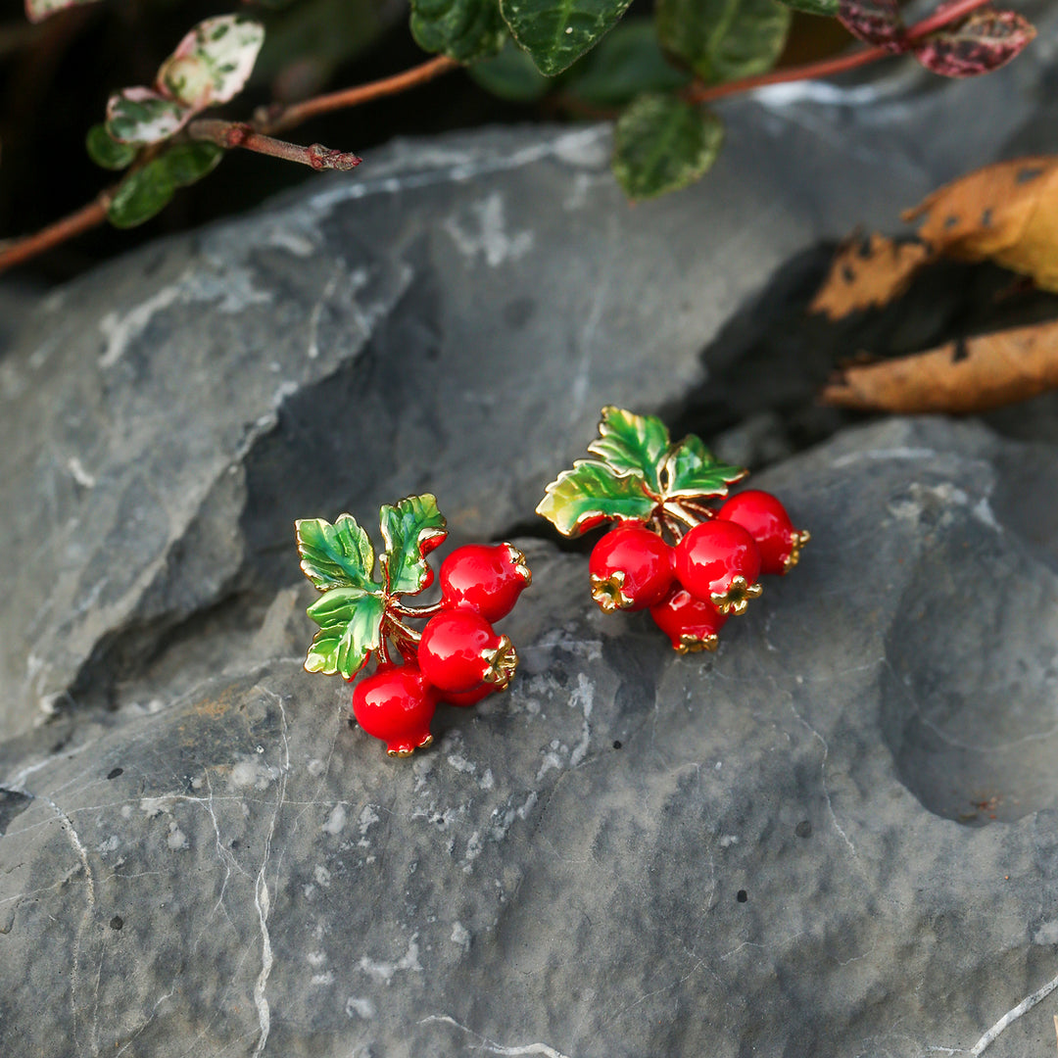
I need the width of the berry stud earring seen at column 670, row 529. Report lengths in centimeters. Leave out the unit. 1.6
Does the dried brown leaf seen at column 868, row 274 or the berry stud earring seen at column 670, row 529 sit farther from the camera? dried brown leaf
